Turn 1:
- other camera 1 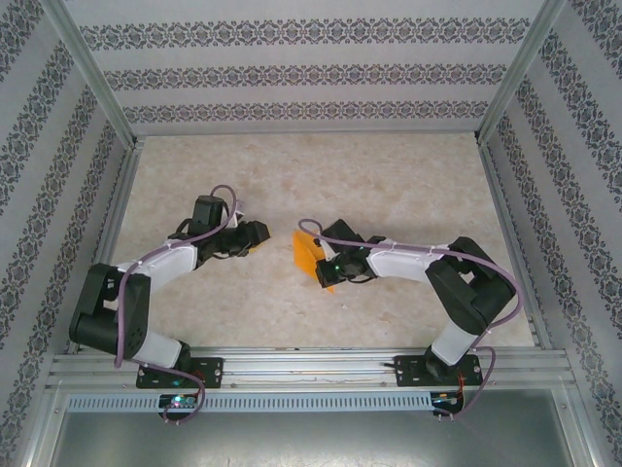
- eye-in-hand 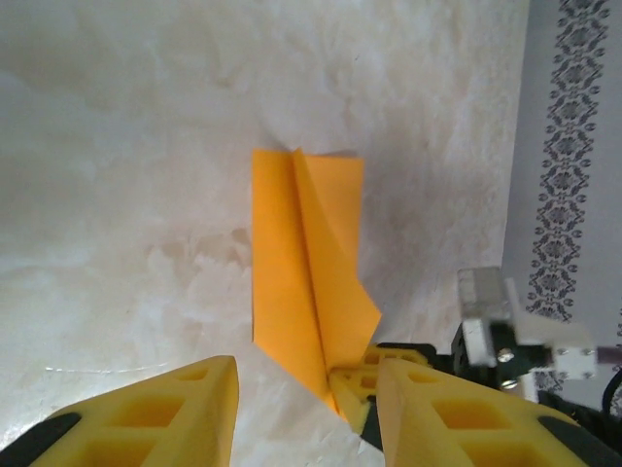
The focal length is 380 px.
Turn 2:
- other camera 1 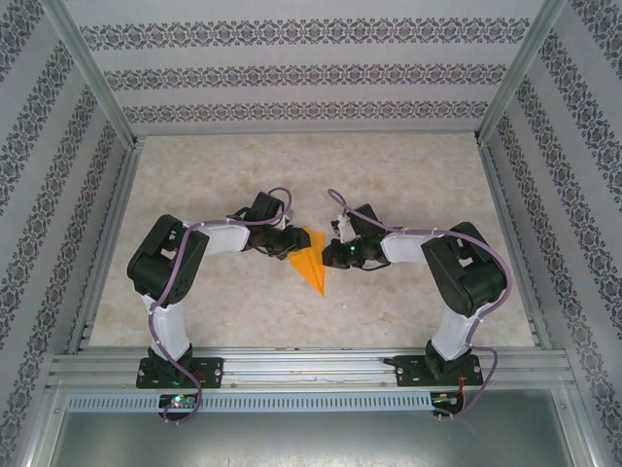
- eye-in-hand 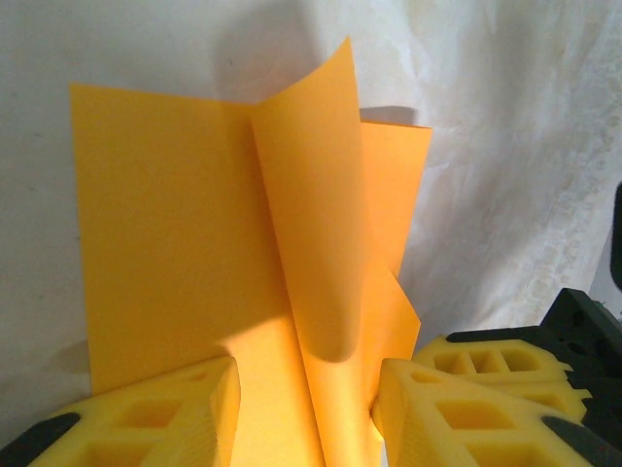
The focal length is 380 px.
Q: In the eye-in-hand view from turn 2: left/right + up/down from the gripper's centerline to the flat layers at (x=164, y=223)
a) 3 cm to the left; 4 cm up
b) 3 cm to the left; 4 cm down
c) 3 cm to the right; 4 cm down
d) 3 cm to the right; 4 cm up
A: a) 3 cm to the left; 4 cm up
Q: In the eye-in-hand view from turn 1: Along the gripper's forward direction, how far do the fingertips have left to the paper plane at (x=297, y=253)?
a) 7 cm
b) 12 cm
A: b) 12 cm
